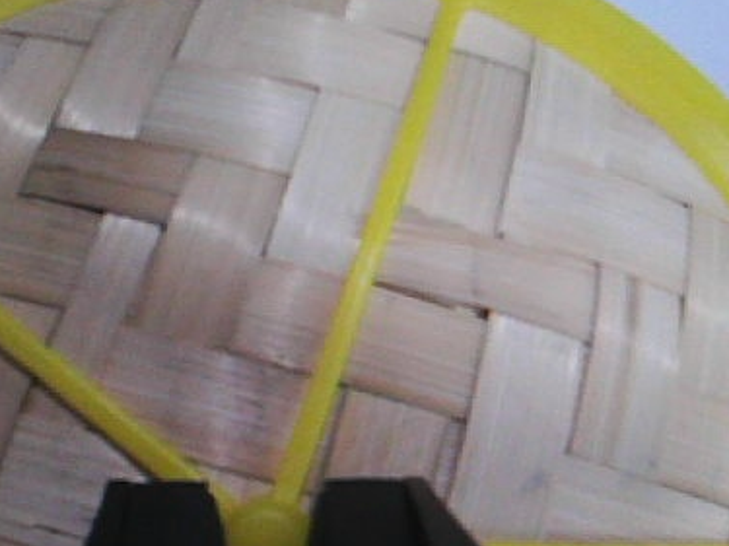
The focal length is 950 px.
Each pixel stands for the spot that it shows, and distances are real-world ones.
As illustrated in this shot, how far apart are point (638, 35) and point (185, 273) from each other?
0.293ft

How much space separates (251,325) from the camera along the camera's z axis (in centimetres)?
14.1

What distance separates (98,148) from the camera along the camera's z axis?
0.486 feet

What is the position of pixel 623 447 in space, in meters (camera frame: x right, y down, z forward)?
(0.038, 0.026, 0.147)

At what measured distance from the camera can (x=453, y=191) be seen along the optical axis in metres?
0.154

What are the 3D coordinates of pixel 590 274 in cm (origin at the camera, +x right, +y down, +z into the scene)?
(3.5, 0.0, 15.4)

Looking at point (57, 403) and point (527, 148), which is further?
point (527, 148)

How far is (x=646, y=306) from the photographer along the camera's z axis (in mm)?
155

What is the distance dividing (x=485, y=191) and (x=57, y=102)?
0.070 m

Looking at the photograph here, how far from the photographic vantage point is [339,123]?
156 mm

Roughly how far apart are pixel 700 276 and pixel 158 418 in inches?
3.51

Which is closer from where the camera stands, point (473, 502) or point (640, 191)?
point (473, 502)

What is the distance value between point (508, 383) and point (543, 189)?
0.033 metres

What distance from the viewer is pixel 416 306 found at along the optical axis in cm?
14.6

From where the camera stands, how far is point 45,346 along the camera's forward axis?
13.7cm

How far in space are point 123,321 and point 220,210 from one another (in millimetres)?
23

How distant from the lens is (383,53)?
0.535 feet

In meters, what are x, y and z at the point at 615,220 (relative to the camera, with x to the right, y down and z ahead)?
(0.040, -0.008, 0.160)

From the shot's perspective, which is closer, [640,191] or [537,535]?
[537,535]

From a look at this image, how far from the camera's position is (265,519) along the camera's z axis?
122 millimetres

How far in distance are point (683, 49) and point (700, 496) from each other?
0.223 meters
